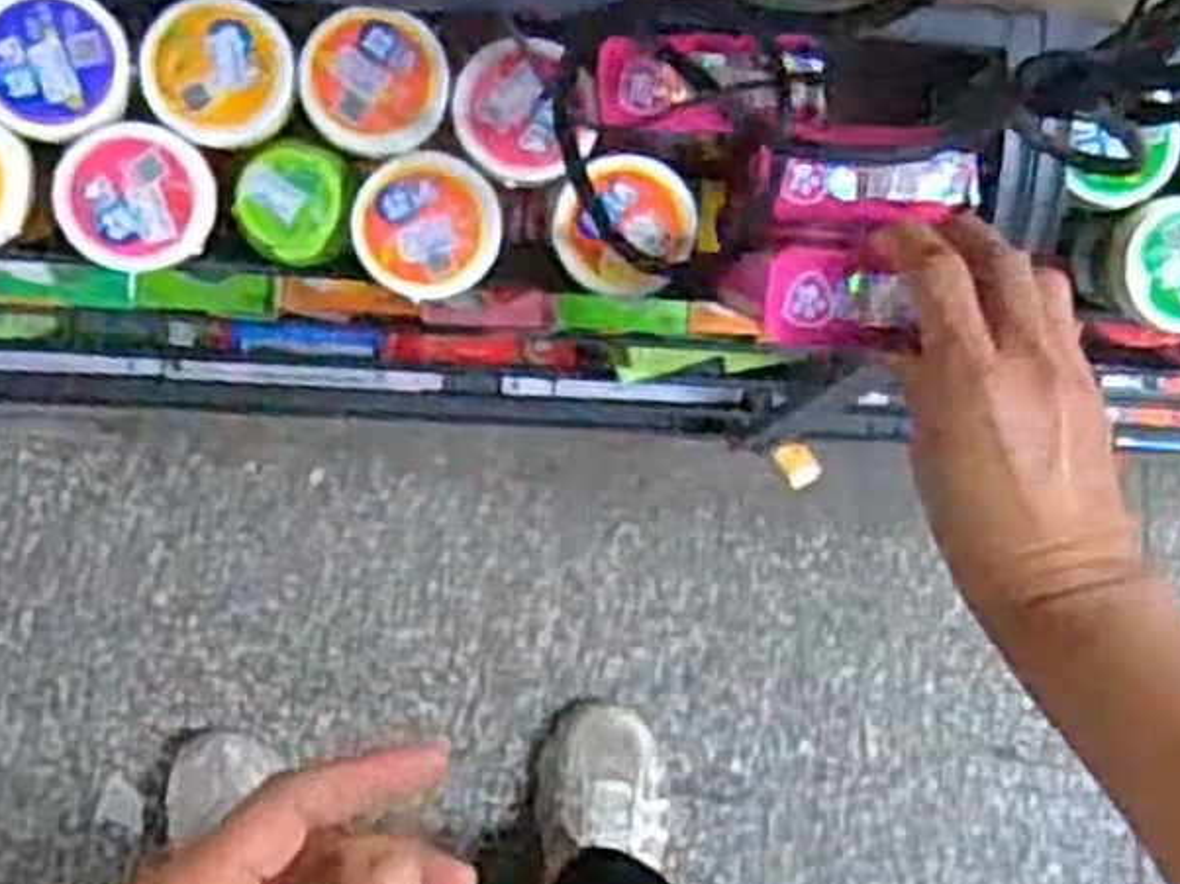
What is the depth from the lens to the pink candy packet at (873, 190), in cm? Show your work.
Opposite edges: (769, 191), (981, 184)
True size across the line of sight ≈ 8.0 cm
Apparent size = √((981 - 769)² + (191 - 184)²) = 212 px
Focal length ≈ 1520 px
Distance = focal length · true size / apparent size = 1520 · 8.0 / 212 = 57.4 cm
